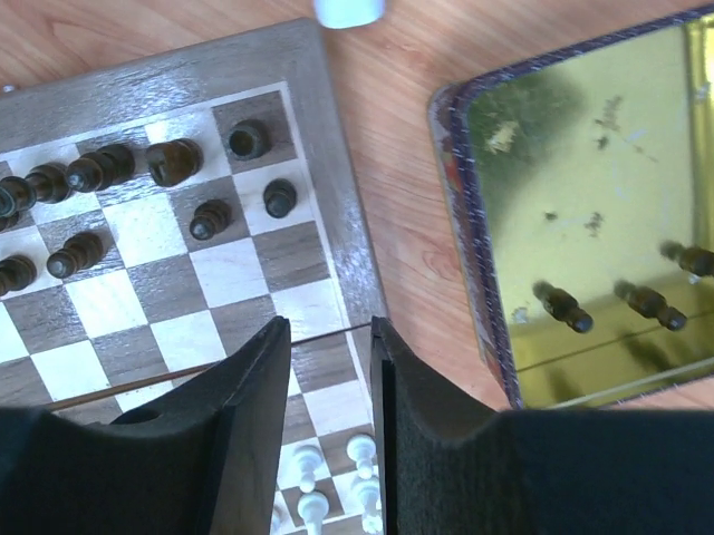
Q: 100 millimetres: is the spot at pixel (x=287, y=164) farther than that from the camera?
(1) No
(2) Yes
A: 2
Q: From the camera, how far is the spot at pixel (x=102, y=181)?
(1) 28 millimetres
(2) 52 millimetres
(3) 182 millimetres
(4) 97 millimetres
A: 3
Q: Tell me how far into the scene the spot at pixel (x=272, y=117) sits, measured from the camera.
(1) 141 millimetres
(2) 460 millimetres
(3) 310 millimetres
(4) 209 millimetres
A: 4
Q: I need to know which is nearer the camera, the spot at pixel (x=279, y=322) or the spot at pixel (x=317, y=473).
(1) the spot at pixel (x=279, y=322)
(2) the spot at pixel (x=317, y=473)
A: 1
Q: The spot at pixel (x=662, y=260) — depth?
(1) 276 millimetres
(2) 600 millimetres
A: 1
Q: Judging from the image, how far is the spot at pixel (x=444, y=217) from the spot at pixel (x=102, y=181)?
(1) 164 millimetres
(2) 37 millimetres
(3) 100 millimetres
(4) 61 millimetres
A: 1
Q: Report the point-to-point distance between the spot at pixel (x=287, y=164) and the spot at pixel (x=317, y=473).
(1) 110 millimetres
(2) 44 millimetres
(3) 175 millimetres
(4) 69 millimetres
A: 3
